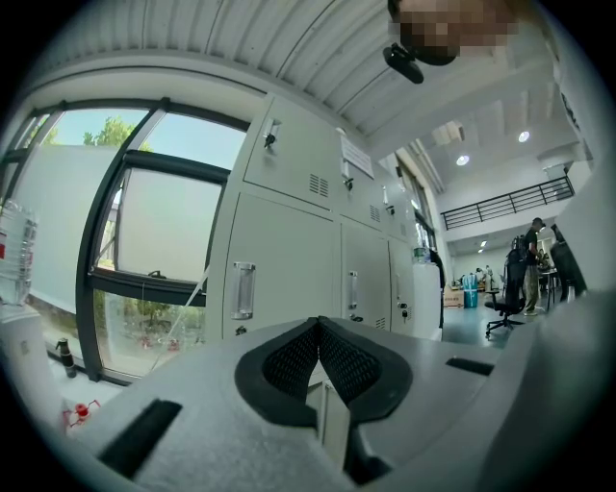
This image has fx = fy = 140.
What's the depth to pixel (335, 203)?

437 mm.

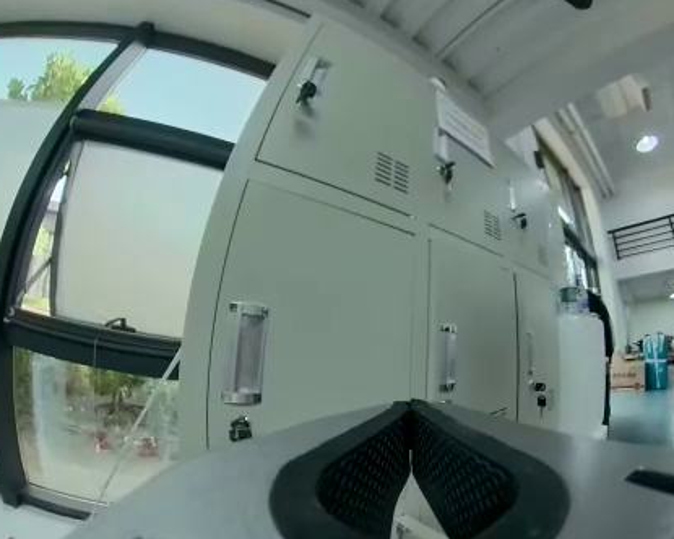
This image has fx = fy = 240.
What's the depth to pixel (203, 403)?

229 mm.

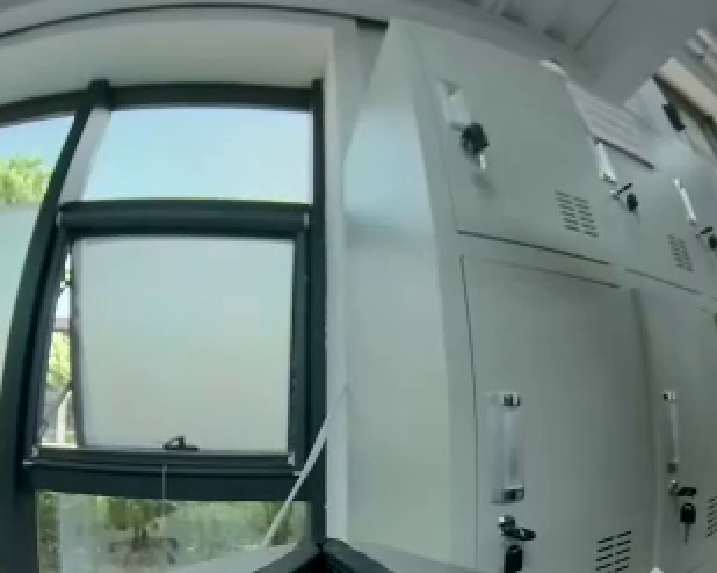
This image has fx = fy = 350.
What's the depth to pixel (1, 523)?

523 mm.

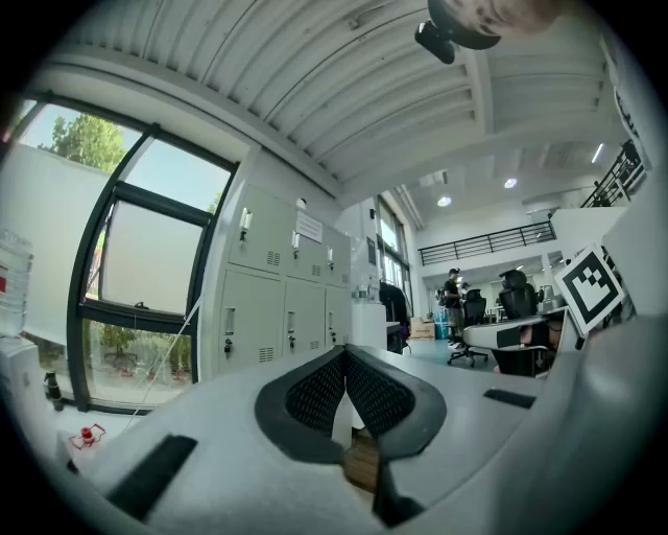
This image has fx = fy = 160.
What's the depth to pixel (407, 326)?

2799 mm.

